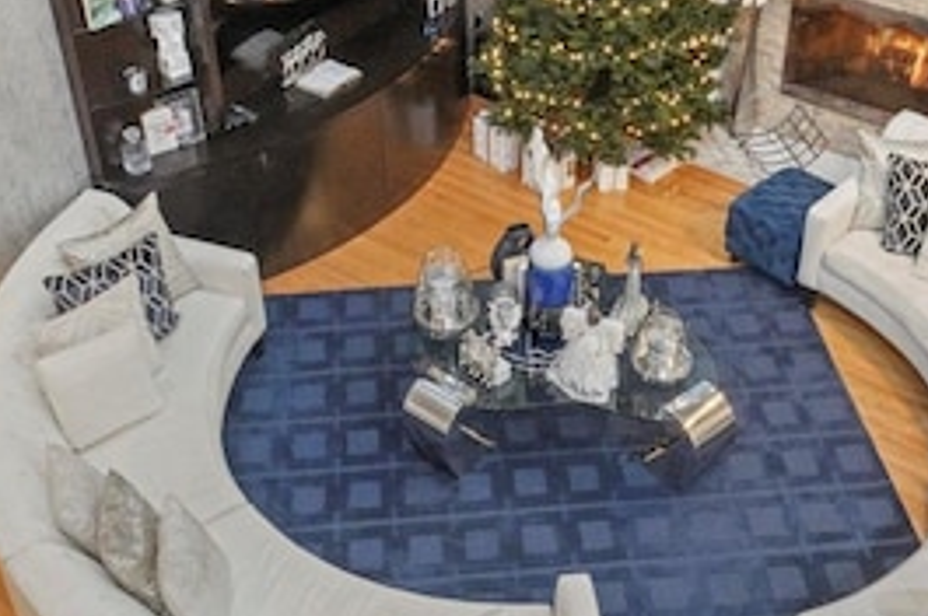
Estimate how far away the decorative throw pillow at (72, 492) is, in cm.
448.0
